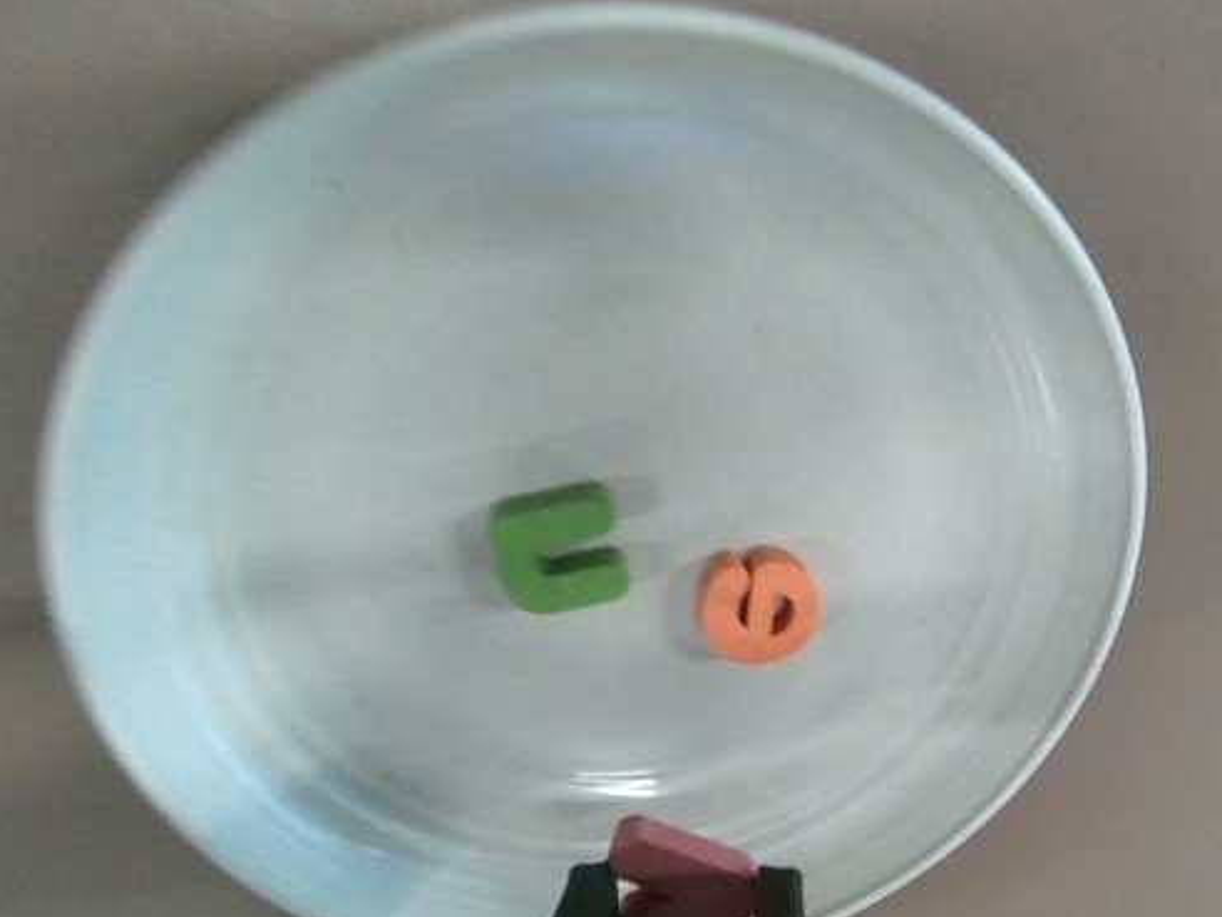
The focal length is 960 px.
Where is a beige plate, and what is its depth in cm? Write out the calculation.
Pixel: (274, 272)
Edge pixels: (40, 538), (1141, 420)
Apparent span = sqrt((1141 - 40)**2 + (538 - 420)**2) = 1107 px
Real span ~ 18.9 cm
Distance = focal length * real span / apparent span = 960 * 18.9 / 1107 = 16.4 cm
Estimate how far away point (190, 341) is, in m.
0.15
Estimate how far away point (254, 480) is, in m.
0.17
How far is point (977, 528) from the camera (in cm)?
20.4
